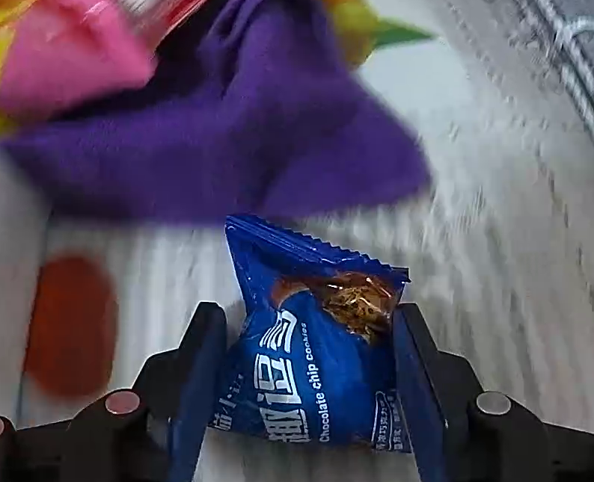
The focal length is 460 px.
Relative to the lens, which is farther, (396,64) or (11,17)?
(396,64)

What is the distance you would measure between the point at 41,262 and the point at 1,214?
1.12 inches

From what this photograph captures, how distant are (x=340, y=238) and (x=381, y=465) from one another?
69 mm

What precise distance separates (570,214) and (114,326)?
15.4 centimetres

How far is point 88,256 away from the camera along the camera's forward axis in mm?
145

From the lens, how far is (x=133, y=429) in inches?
2.90

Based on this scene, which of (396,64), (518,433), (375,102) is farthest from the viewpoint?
(396,64)

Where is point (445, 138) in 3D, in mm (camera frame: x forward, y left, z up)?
(157, -54, 36)

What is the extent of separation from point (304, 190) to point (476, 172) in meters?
0.061

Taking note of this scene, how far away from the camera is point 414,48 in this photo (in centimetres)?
18.0

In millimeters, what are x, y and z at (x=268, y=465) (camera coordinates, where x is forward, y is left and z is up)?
(113, 8, -60)

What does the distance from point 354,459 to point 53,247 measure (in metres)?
0.120

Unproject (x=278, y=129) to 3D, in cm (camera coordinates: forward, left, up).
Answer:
(13.0, 0.5, 3.2)

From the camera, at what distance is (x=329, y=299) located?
0.379ft

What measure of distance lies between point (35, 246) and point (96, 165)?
0.137 feet

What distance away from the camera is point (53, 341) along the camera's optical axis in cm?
13.2

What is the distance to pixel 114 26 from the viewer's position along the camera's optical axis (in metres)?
0.145

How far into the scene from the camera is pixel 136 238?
0.147m

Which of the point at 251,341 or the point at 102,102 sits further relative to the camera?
the point at 102,102

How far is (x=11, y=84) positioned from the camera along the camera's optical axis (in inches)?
5.26

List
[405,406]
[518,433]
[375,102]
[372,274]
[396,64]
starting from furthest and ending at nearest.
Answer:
[396,64] > [375,102] > [372,274] > [405,406] > [518,433]

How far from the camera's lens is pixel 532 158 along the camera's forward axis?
0.151 meters

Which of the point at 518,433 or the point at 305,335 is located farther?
the point at 305,335
